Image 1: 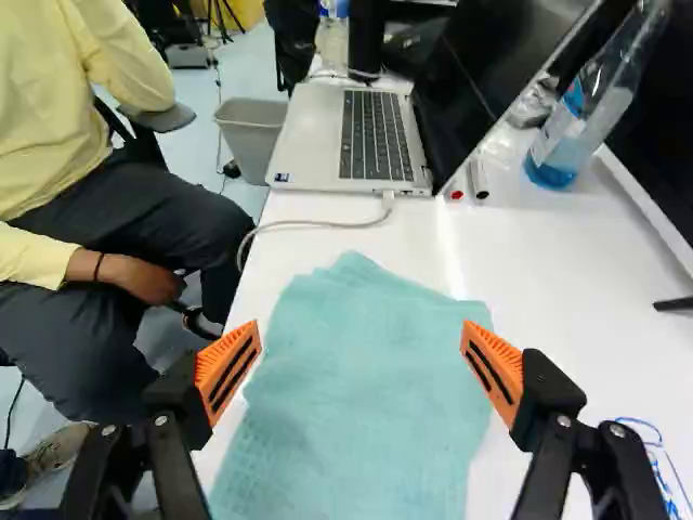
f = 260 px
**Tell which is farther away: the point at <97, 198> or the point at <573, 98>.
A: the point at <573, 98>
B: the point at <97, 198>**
B

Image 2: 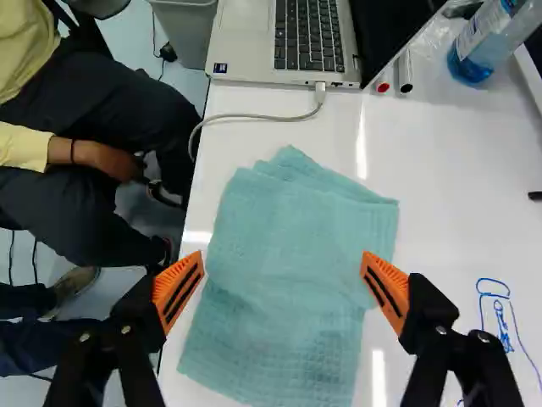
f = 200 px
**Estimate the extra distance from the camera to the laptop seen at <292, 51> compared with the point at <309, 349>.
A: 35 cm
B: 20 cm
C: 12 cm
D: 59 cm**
C

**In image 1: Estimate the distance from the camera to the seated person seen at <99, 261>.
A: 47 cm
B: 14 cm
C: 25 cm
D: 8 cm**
A

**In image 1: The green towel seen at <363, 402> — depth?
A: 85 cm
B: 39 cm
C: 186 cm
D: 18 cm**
D

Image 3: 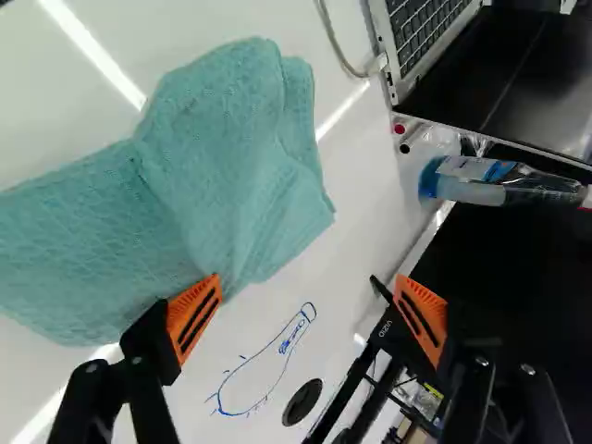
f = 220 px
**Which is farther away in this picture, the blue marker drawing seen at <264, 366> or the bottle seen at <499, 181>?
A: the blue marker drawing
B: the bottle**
B

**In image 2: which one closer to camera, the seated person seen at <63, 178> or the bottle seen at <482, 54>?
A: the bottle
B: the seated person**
A

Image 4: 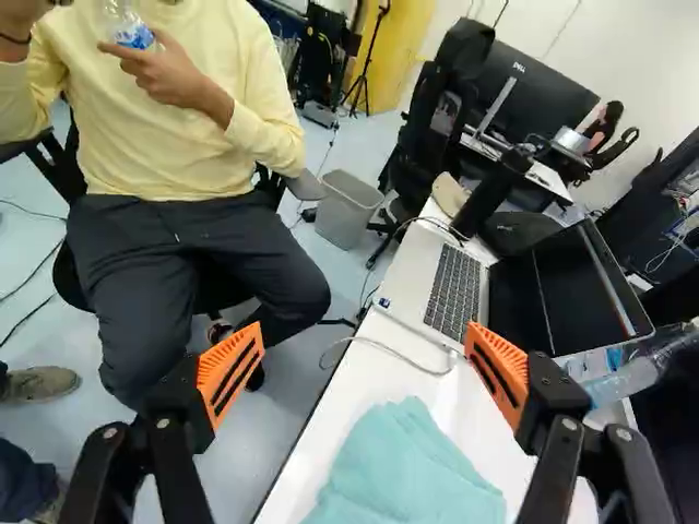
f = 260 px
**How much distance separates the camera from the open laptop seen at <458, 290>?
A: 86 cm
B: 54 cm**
B

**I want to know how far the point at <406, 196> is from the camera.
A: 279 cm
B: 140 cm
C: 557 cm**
B

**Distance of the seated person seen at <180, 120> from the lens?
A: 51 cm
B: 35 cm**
A

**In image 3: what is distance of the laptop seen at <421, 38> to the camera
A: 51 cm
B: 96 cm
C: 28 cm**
C

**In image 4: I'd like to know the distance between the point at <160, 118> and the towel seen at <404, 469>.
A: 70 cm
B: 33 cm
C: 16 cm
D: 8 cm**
A

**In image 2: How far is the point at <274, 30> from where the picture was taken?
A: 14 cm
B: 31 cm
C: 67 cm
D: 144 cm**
B

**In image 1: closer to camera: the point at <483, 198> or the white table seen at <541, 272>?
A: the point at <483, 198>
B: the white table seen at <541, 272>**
B

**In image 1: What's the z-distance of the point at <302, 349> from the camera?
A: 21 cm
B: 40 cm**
A

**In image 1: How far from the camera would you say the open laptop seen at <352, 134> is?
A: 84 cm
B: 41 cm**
B

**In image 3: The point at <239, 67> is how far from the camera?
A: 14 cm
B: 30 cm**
A

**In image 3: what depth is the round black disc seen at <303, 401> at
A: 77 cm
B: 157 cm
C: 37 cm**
C

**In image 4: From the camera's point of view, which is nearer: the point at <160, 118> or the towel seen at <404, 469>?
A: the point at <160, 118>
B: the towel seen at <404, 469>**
B

